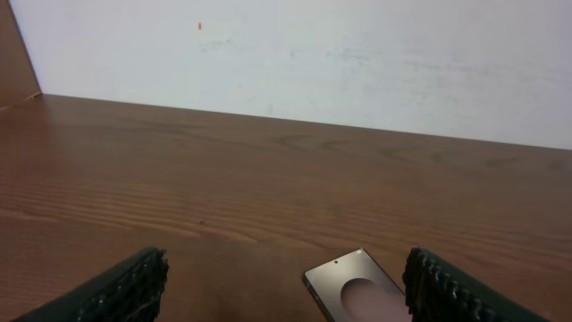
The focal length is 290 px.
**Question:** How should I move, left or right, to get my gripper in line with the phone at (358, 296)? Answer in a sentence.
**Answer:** The side of the gripper that the phone at (358, 296) is on is the right.

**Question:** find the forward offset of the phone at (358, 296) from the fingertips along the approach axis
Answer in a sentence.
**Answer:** The approach depth from the fingertips to the phone at (358, 296) is about 11.6 centimetres.

